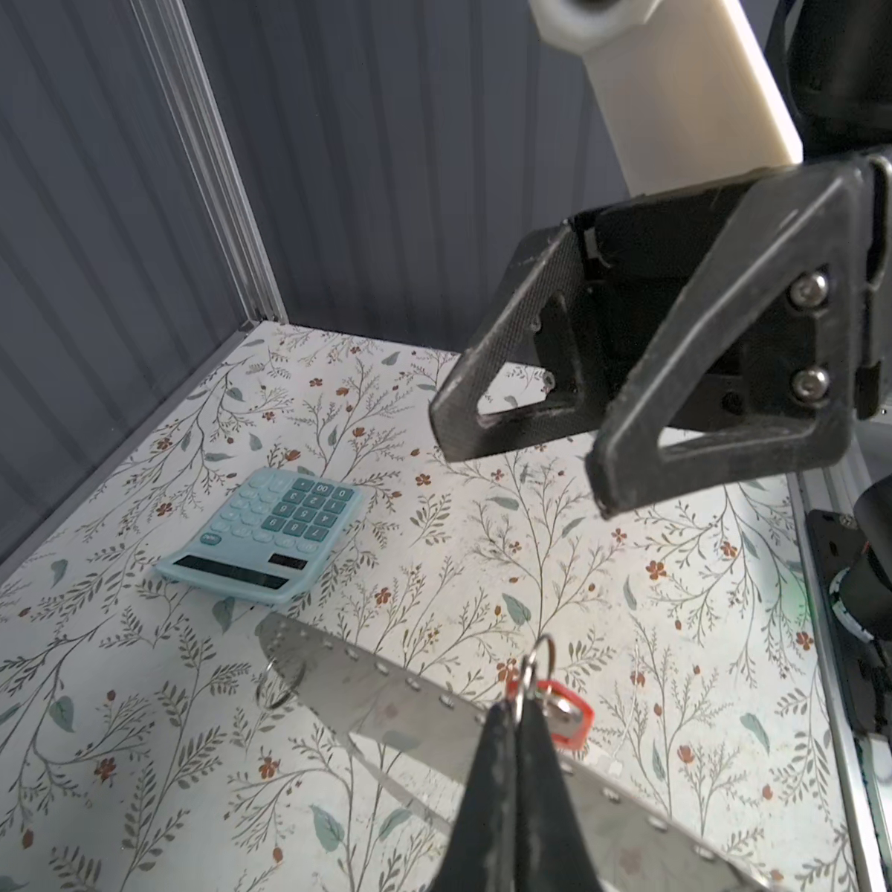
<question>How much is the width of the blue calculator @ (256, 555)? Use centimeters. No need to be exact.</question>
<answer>14 centimeters</answer>
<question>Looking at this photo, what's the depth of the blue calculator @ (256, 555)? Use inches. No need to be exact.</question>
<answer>17 inches</answer>
